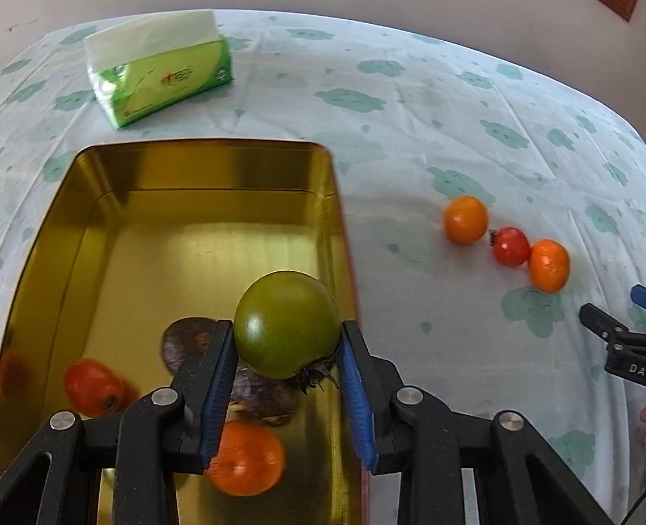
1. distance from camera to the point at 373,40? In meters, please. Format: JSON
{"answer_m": 0.435}
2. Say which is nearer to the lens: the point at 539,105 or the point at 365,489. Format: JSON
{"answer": "point at 365,489"}
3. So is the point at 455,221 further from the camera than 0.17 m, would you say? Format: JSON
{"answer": true}
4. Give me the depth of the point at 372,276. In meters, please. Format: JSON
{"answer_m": 0.227}
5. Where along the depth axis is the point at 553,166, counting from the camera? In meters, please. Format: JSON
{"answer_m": 0.339}
